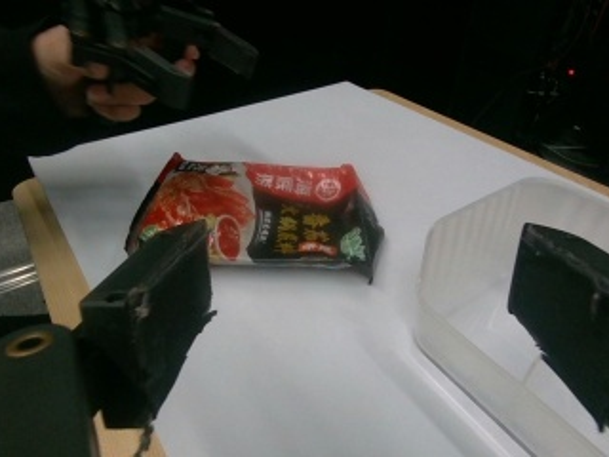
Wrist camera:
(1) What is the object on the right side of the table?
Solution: A translucent plastic container
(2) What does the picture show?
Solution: A robot gripper's view of a table with a white surface, holding a red and black food packet and a translucent plastic container.
(3) Compared with the container @ [467, 267], is the packet @ [261, 218] closer to the camera?
Solution: Nope.
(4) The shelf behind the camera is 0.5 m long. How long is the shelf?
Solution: 0.5 m
